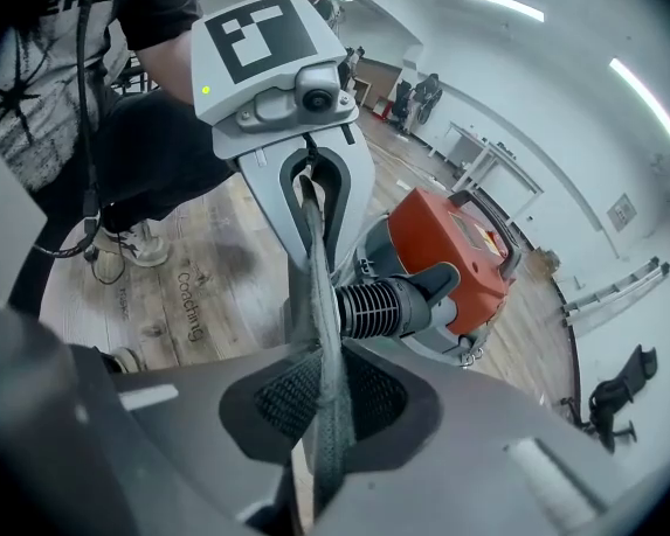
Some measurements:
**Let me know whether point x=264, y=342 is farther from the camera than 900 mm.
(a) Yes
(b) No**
(b)

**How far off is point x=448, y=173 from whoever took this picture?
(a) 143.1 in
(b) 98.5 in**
(b)

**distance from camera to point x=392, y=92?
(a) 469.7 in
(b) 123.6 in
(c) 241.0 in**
(b)

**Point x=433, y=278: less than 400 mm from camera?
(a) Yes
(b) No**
(a)

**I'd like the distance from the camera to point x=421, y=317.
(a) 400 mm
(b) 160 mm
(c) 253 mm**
(b)

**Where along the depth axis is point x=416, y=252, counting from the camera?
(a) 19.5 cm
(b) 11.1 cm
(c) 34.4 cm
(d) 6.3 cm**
(a)

